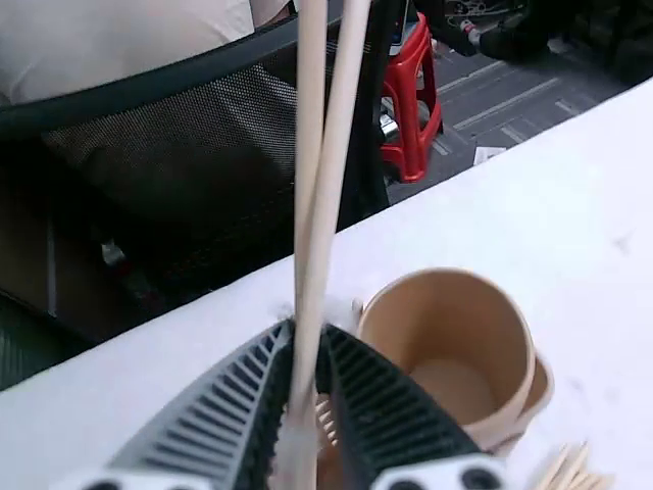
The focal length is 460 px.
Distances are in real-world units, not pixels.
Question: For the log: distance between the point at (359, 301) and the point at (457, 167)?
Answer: 82.3 cm.

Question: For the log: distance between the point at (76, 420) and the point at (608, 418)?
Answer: 40.9 cm.

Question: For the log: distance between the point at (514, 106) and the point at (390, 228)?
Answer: 94.5 cm.

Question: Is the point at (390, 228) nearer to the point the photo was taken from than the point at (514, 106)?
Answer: Yep.

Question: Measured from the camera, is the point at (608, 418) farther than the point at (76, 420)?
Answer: Nope.

